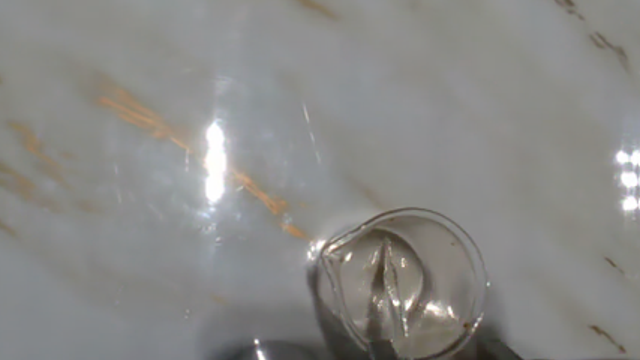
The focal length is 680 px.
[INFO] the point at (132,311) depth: 30cm
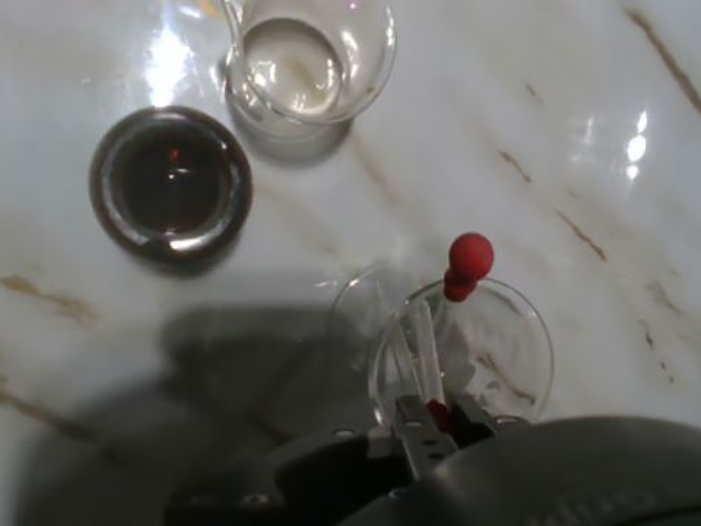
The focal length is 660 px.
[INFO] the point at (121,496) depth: 30cm
